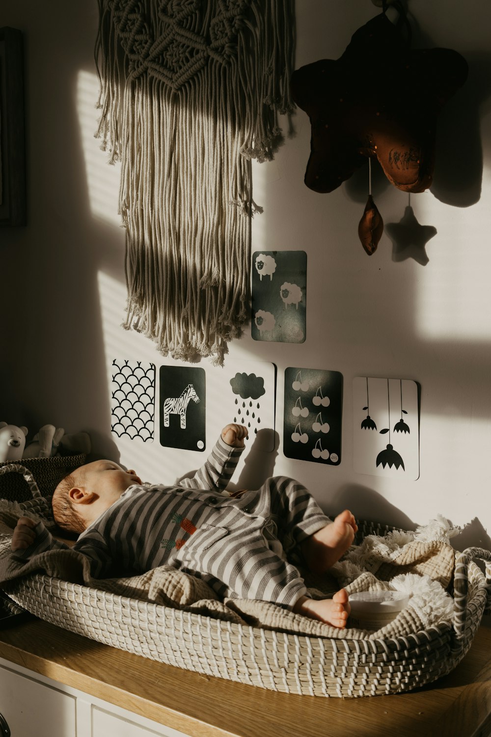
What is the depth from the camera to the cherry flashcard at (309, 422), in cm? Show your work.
Edges: (314, 369), (311, 462)
Actual size across the line of sight ≈ 20.3 cm
Size in the image = √((314 − 311)² + (462 − 369)²) = 93 px
Focal length ≈ 650 px
Depth = focal length × actual size / size in the image = 650 × 20.3 / 93 = 141.9 cm
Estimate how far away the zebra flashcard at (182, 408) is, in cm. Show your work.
Edges: (181, 366), (181, 449)
Actual size across the line of sight ≈ 20.7 cm
Size in the image = 449 − 366 = 83 px
Depth = focal length × actual size / size in the image = 650 × 20.7 / 83 = 162.1 cm
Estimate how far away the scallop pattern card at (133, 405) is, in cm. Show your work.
Edges: (136, 362), (134, 438)
Actual size across the line of sight ≈ 20.2 cm
Size in the image = √((136 − 134)² + (438 − 362)²) = 76 px
Depth = focal length × actual size / size in the image = 650 × 20.2 / 76 = 172.8 cm
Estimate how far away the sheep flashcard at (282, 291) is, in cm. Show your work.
Edges: (279, 251), (279, 342)
Actual size across the line of sight ≈ 20.3 cm
Size in the image = 342 − 251 = 91 px
Depth = focal length × actual size / size in the image = 650 × 20.3 / 91 = 145.0 cm
